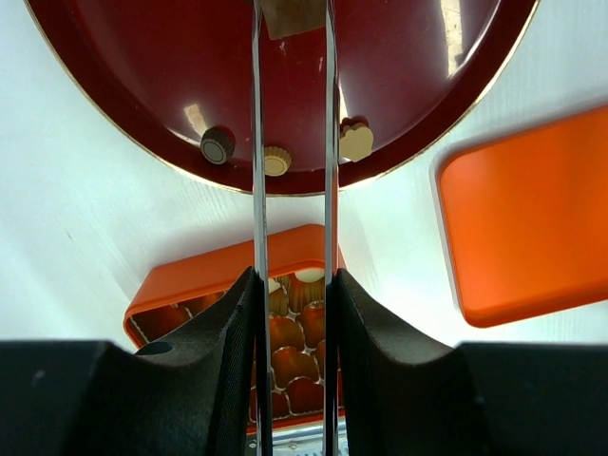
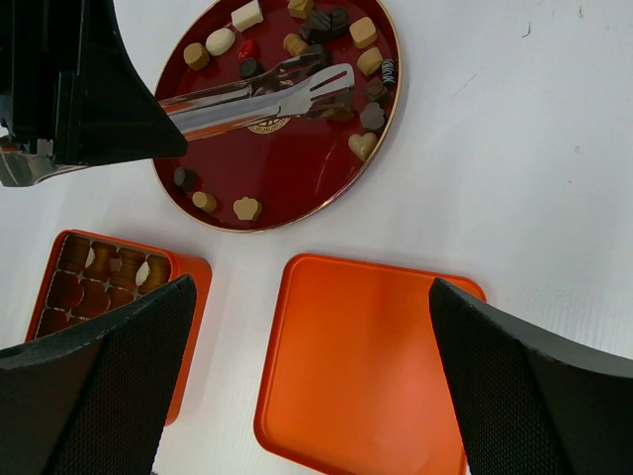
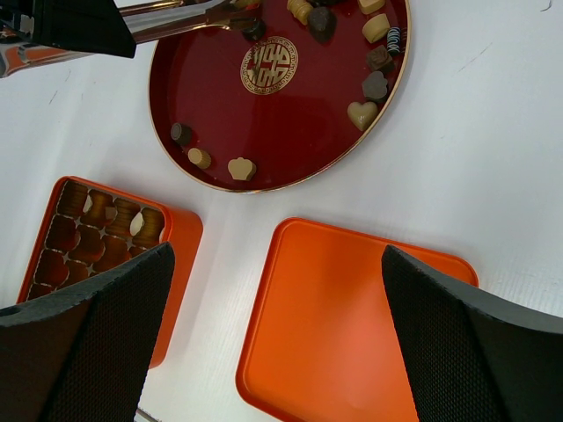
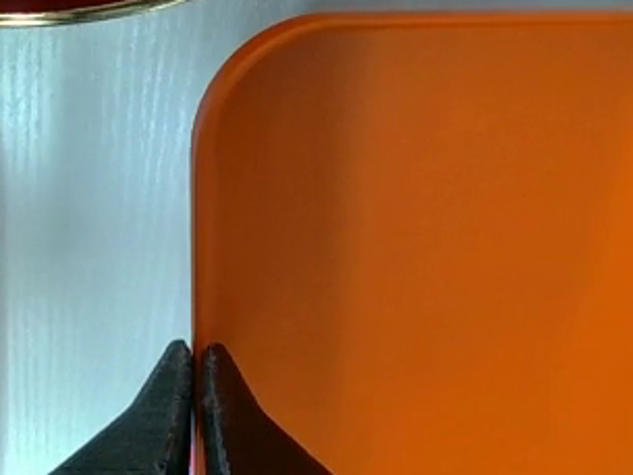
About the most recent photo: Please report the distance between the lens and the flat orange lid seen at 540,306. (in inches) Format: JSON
{"result_in": 7.3}
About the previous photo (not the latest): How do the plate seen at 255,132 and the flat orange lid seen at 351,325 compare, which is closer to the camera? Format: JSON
{"result": "flat orange lid"}
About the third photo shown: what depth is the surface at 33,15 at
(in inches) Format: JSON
{"result_in": 7.7}
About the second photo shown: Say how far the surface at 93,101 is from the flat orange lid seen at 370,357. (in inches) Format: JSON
{"result_in": 11.1}
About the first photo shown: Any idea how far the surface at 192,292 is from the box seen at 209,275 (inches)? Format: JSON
{"result_in": 0.7}
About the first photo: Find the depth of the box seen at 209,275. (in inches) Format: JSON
{"result_in": 11.7}
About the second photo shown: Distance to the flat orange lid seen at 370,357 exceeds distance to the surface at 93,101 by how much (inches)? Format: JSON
{"result_in": 5.3}
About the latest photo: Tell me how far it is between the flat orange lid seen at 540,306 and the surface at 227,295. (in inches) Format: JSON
{"result_in": 2.7}
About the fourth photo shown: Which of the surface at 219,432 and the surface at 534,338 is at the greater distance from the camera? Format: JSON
{"result": "surface at 534,338"}
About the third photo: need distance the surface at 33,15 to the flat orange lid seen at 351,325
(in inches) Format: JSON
{"result_in": 12.6}
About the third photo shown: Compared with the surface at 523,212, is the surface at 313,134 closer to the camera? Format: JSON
{"result": false}
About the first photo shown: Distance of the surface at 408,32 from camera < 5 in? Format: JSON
{"result": false}
